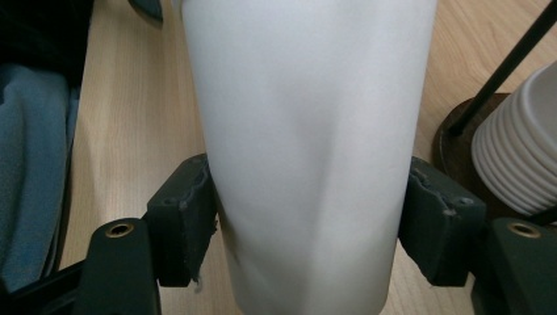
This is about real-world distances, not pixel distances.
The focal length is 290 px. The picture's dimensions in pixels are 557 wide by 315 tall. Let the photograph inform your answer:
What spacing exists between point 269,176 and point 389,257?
44 millimetres

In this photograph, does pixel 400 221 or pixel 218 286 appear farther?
pixel 218 286

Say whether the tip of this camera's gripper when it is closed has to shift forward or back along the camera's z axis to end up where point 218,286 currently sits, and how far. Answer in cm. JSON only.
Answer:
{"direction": "forward", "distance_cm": 4.4}

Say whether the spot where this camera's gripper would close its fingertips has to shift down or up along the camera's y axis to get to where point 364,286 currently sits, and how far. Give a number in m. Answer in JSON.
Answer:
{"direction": "down", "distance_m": 0.029}

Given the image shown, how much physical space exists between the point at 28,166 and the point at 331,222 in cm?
18.9

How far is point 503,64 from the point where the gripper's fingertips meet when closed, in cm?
11.2

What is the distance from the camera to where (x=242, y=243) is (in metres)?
0.077

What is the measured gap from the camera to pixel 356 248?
71mm

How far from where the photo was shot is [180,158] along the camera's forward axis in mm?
197

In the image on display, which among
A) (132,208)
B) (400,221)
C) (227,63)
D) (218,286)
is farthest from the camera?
(132,208)

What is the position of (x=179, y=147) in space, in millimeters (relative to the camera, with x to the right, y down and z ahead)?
(-69, -7, 201)

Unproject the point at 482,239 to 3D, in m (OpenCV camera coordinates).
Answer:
(0.046, 0.019, 0.064)

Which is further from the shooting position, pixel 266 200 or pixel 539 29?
pixel 539 29

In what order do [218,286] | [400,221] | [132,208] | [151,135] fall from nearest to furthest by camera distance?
[400,221] → [218,286] → [132,208] → [151,135]

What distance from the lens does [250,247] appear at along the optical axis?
0.249 feet

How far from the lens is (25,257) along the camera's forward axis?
14.3cm

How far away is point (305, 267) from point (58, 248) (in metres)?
0.172

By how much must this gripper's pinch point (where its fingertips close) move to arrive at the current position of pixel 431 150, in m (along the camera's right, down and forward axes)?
(0.094, -0.011, 0.078)

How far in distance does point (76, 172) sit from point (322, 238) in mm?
196

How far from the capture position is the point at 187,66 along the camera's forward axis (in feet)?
0.783

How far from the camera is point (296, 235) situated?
0.068 m

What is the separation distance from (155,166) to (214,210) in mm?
127

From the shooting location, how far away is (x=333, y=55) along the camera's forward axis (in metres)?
0.052

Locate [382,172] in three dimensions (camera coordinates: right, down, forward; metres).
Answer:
(0.024, 0.003, 0.065)

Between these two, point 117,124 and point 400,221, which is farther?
point 117,124

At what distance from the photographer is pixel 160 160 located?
19.6 cm

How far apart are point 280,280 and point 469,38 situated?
0.266 m
